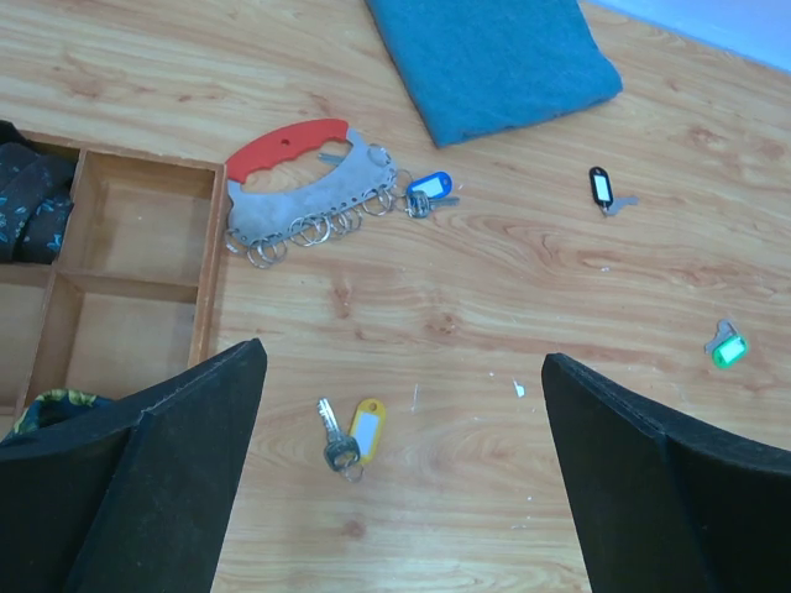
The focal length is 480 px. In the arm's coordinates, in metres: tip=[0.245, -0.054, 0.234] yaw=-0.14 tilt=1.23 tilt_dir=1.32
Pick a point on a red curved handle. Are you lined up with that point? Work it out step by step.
Red curved handle: at (287, 142)
Spot straight below the gripper: (313, 424)
Gap right in the picture ~ -0.043 m
Gap up in the picture ~ 0.228 m
Picture right, in the arm's axes = (cos(yaw), sin(yaw)) = (cos(-0.14), sin(-0.14)) = (0.990, -0.140)
Picture up, in the arm's axes = (-sin(yaw), cos(yaw)) = (0.140, 0.990)
Move = gap right * picture right + gap up * picture up = -0.043 * (0.990, -0.140) + 0.228 * (0.140, 0.990) = (-0.011, 0.232) m
Target = tip + move = (0.245, -0.054) + (-0.011, 0.232) = (0.234, 0.178) m
Distance to move = sqrt((-0.011)**2 + 0.232**2) = 0.232 m
Lined up (within 0.02 m)? 0.232 >= 0.02, so no
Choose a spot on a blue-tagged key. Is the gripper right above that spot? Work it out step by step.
Blue-tagged key: at (438, 184)
Spot straight below the gripper: (313, 424)
Gap right in the picture ~ 0.092 m
Gap up in the picture ~ 0.214 m
Picture right, in the arm's axes = (cos(yaw), sin(yaw)) = (cos(-0.14), sin(-0.14)) = (0.990, -0.140)
Picture up, in the arm's axes = (-sin(yaw), cos(yaw)) = (0.140, 0.990)
Move = gap right * picture right + gap up * picture up = 0.092 * (0.990, -0.140) + 0.214 * (0.140, 0.990) = (0.121, 0.199) m
Target = tip + move = (0.245, -0.054) + (0.121, 0.199) = (0.366, 0.145) m
Distance to move = sqrt(0.121**2 + 0.199**2) = 0.233 m
Lined up (within 0.02 m)? 0.233 >= 0.02, so no
